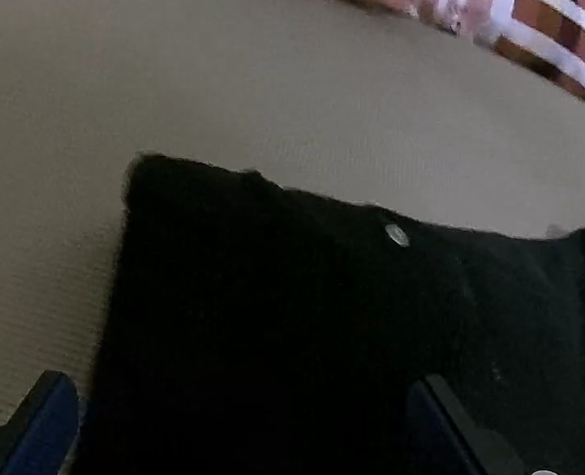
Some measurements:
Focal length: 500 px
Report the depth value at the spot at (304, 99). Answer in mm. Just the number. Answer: 313
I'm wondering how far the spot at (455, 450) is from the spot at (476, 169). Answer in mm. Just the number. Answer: 275
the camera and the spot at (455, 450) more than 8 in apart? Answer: No
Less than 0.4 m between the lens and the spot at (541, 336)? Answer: Yes
